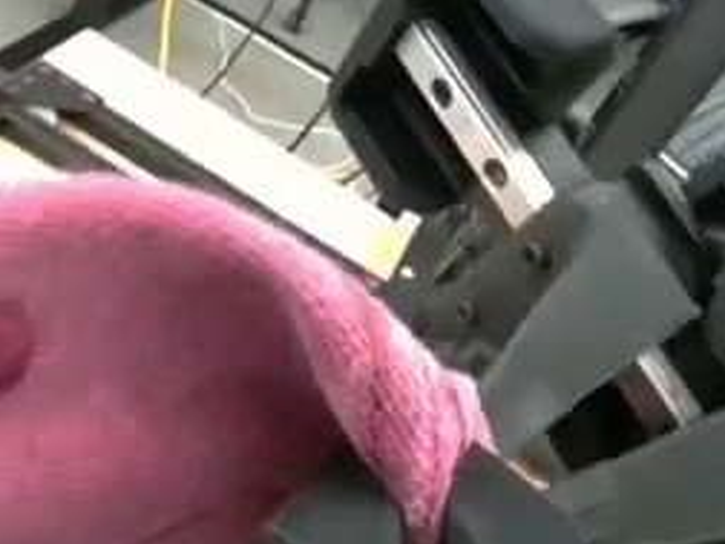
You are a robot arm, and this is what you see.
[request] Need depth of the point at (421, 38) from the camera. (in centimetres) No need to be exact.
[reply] 20 centimetres.
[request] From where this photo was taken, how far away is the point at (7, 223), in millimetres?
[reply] Approximately 97 millimetres.
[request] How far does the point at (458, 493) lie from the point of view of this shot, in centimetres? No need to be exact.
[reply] I'd say 8 centimetres.
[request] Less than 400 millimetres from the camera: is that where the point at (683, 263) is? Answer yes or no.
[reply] Yes.
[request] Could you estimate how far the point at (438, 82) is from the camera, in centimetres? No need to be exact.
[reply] The depth is 20 centimetres.
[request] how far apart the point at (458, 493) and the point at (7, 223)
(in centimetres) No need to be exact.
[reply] The distance is about 5 centimetres.
